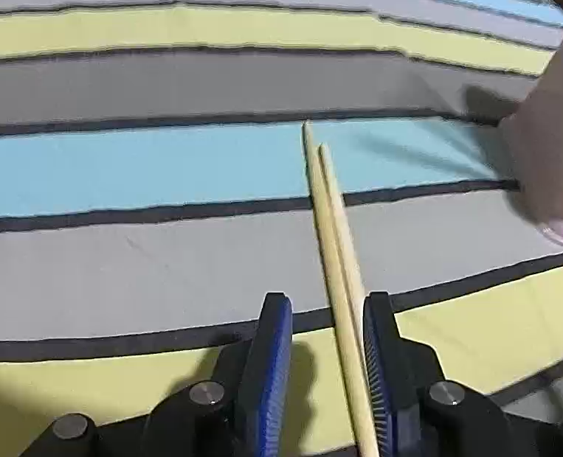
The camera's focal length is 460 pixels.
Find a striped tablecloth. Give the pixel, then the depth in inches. x=79, y=87, 8.0 inches
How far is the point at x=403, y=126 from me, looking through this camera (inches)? The point at x=403, y=126 sits 9.2 inches from the camera.
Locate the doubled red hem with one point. There isn't a doubled red hem in this view.
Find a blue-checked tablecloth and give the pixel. This image doesn't seem to have a blue-checked tablecloth in it.
